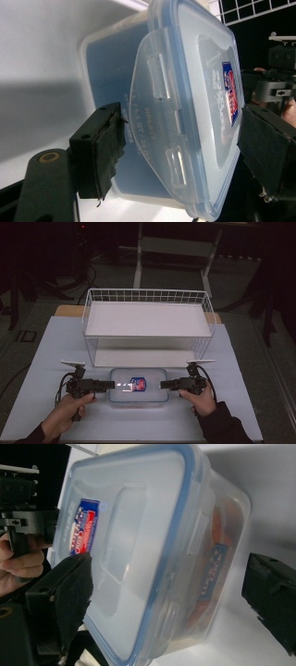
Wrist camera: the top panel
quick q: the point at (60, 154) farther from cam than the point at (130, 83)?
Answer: no
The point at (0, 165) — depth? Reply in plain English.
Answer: Depth: 89 mm.
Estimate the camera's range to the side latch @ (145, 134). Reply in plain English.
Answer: 97 mm from the camera.
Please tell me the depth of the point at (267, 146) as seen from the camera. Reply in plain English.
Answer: 74 mm.
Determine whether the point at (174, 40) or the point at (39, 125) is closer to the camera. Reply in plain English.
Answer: That would be the point at (174, 40).
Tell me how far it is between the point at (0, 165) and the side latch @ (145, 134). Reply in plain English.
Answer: ~63 mm
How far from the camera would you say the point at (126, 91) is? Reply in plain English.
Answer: Close to 106 mm.
